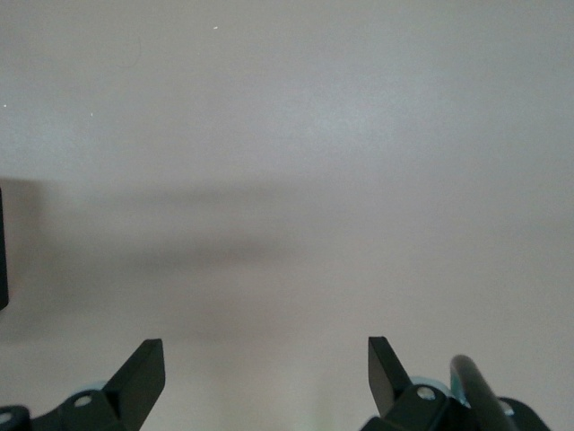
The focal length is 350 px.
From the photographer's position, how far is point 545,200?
0.576m

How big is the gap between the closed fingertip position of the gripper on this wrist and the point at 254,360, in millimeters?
520

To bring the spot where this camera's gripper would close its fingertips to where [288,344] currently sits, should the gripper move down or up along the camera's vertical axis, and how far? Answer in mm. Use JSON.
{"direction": "down", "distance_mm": 172}

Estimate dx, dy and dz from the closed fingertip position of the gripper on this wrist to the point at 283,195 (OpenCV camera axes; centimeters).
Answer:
(0.2, -9.6, 41.5)

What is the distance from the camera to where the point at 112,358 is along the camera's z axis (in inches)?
25.26

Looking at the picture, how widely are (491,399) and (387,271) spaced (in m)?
0.512

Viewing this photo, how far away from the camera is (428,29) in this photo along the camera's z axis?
1.730 feet

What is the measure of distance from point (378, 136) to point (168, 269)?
423mm

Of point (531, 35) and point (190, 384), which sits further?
point (190, 384)

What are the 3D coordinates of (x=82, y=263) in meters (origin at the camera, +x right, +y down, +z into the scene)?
(-0.365, 0.082, 0.606)

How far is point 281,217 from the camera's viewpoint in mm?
586

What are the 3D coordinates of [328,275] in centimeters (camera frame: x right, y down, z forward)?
(6.9, 10.1, 60.5)

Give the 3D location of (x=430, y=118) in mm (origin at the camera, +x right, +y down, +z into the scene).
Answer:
(225, -157, 553)

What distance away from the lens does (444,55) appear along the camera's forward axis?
53.4 cm

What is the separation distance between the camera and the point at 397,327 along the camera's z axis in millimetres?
623

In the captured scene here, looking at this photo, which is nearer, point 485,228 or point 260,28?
point 260,28

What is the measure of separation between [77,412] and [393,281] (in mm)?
566

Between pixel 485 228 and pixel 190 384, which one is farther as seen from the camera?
pixel 190 384

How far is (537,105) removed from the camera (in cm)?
54.7

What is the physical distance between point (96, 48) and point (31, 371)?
1.950 ft

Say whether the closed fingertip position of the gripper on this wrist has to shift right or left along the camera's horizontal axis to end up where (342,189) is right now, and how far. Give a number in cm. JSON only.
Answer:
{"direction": "right", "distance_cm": 9.8}

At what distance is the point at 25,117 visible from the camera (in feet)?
1.832

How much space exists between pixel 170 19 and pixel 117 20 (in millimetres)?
82

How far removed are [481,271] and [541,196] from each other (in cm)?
15.8

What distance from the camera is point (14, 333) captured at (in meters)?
0.633
